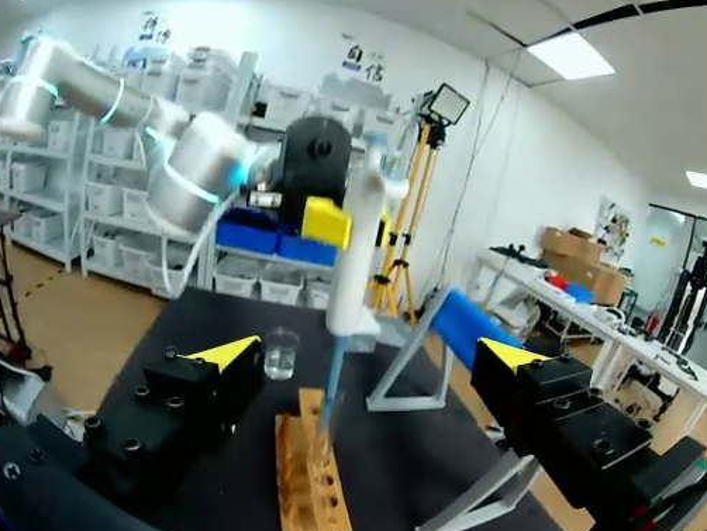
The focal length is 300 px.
How much farther the point at (392, 351) is than the point at (390, 447) from the camera: 0.30 metres.
A straight line from the point at (273, 338) to the point at (516, 52) would be 2.83 metres long.
From the viewpoint of this photo, the point at (273, 338) is 0.56 metres away.
